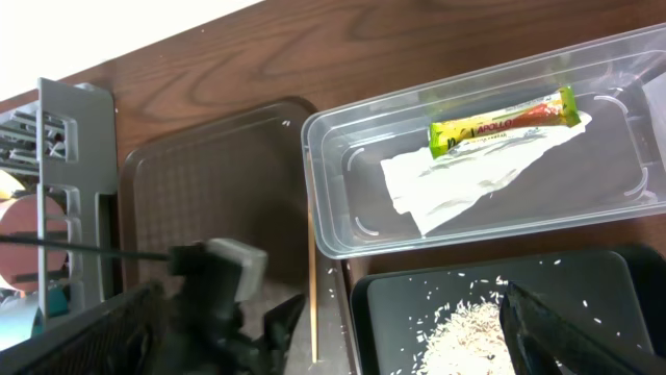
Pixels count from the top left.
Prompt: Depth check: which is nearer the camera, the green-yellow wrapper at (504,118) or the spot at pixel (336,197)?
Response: The green-yellow wrapper at (504,118).

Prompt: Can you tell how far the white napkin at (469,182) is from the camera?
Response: Approximately 13.4 in.

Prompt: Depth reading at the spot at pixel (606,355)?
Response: Approximately 2.5 in.

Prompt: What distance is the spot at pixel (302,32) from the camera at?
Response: Approximately 17.4 in.

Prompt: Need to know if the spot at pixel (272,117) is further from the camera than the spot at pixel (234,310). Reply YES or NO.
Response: YES.

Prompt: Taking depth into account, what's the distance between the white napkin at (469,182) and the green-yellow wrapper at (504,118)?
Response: Approximately 2.7 in.

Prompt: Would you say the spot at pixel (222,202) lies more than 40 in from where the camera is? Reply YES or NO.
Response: NO.

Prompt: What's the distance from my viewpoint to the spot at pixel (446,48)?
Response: Approximately 15.2 in.

